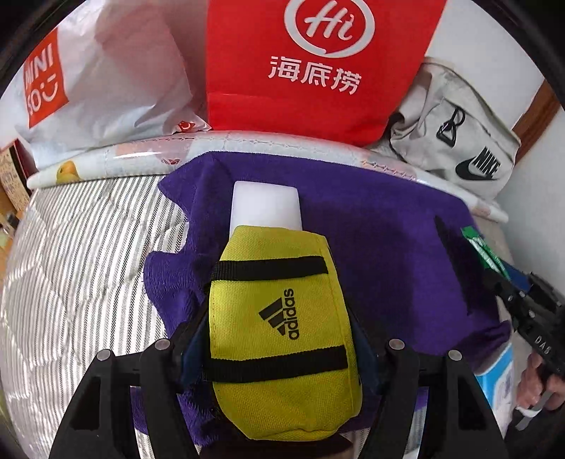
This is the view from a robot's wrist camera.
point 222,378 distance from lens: 7.6 cm
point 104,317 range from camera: 12.4 cm
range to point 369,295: 17.0 cm
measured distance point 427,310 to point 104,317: 29.0 cm
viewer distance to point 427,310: 17.3 cm
